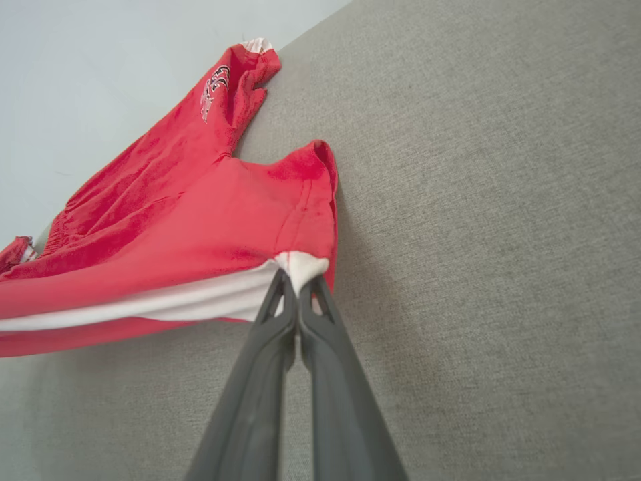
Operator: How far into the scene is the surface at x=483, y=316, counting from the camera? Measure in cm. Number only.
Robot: 13.6
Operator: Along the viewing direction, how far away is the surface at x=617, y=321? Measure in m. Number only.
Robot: 0.115
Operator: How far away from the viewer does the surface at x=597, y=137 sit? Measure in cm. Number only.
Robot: 13.9
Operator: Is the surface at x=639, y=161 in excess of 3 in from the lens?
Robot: yes
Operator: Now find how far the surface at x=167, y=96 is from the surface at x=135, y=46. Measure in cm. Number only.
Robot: 10.0
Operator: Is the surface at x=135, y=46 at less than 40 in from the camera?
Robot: yes
